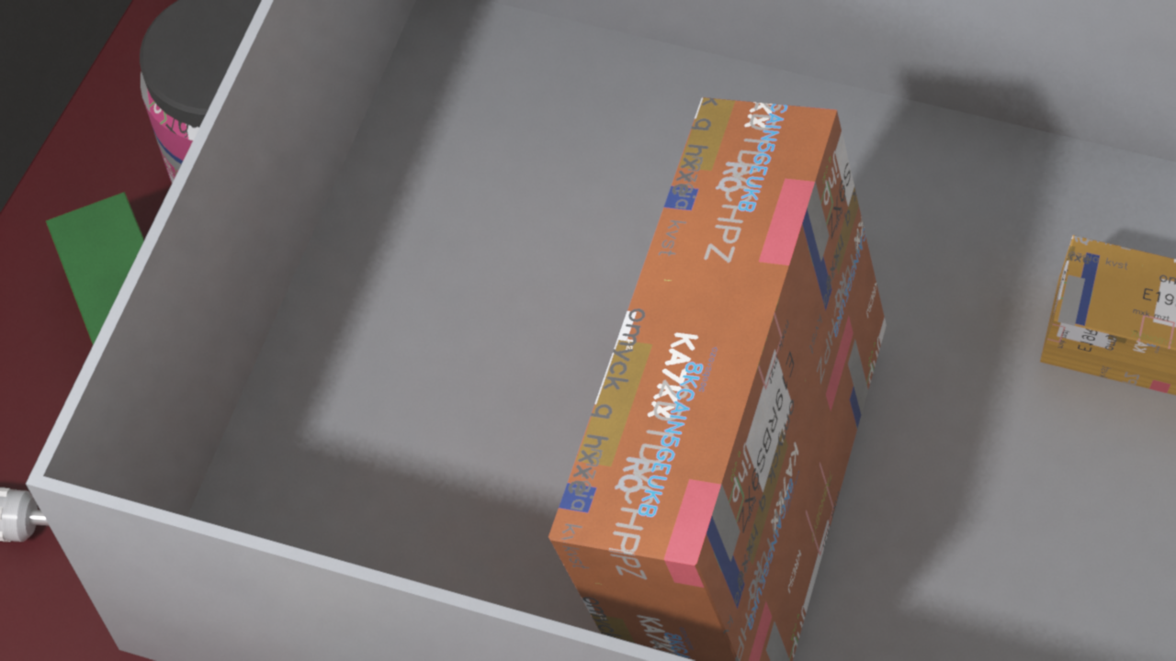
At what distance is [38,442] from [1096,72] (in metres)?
0.538

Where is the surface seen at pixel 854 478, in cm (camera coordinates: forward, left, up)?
(99.4, -12.4, -6.9)

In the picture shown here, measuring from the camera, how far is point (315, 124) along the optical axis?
1.029 m

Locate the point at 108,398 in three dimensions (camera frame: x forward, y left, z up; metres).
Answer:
(0.861, 0.193, -0.028)

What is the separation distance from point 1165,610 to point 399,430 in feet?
1.182

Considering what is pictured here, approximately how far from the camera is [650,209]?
1071 mm

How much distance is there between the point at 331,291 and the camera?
1051mm

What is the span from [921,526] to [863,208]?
17.5 cm

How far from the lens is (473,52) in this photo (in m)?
1.122

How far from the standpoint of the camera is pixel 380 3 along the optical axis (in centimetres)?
108.2

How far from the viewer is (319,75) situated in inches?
40.00

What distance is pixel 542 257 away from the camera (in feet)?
3.471

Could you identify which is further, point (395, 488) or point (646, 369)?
point (395, 488)

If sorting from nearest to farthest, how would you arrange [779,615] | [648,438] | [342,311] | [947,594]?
[648,438] < [779,615] < [947,594] < [342,311]

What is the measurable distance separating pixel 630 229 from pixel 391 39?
16.8 cm

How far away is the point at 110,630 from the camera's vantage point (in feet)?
3.087

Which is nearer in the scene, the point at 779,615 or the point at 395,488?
the point at 779,615
